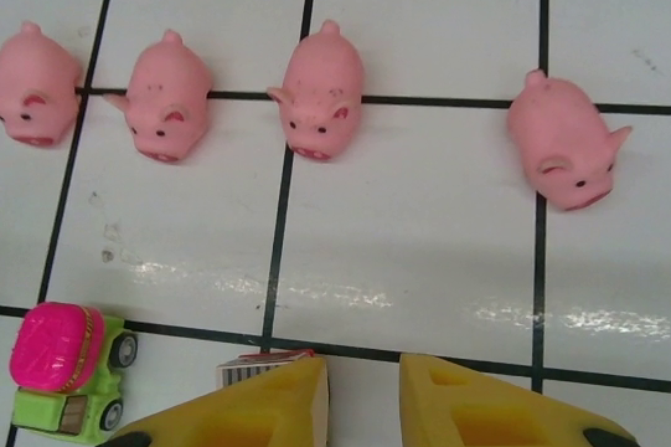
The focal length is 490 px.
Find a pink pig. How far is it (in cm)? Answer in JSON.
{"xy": [566, 142], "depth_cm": 16.2}
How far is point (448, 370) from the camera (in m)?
0.081
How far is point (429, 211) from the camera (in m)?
0.189
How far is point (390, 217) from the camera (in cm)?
19.1
